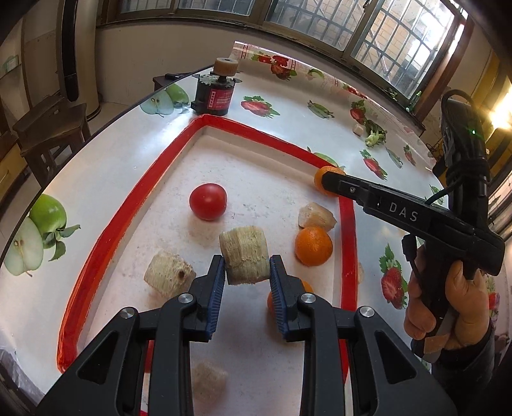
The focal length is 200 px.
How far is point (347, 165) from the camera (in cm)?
30.8
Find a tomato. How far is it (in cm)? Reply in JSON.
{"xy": [208, 198], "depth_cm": 15.9}
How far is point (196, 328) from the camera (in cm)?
6.2
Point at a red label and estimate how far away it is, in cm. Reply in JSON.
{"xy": [219, 99], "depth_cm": 25.6}
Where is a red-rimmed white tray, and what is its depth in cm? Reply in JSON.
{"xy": [265, 173], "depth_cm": 23.1}
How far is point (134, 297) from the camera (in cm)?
12.1
